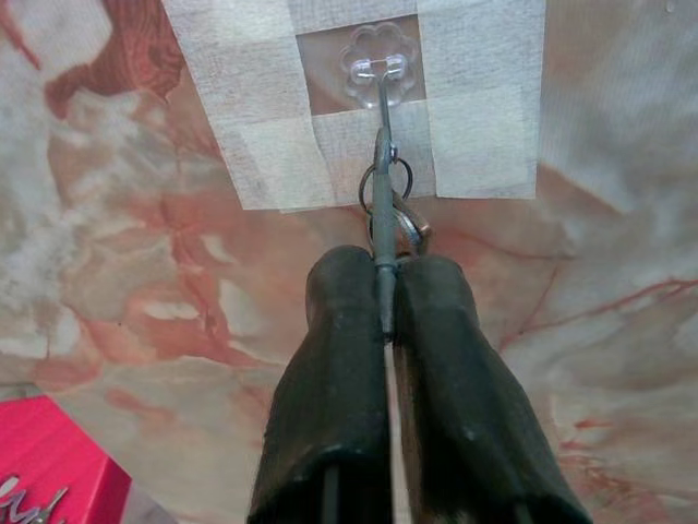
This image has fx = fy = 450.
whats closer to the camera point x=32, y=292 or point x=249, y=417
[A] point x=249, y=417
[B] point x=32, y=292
[B]

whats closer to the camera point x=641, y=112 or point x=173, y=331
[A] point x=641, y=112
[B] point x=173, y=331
[A]

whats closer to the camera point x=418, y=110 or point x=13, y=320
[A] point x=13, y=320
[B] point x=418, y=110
[B]

